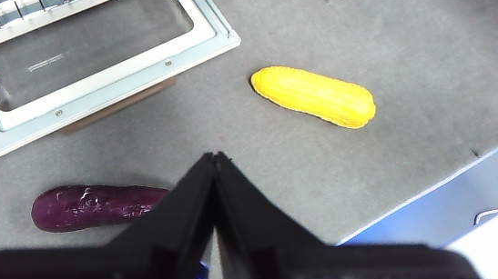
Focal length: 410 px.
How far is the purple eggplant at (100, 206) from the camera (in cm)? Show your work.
Real size ~ 3.6 cm
Edges: (99, 186), (101, 226)
Apparent size = sqrt((101 - 99)**2 + (226 - 186)**2) = 40 px
Depth = focal length * real size / apparent size = 410 * 3.6 / 40 = 36.9 cm
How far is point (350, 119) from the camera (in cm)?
44.2
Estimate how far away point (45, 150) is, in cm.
45.1
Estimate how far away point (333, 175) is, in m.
0.443
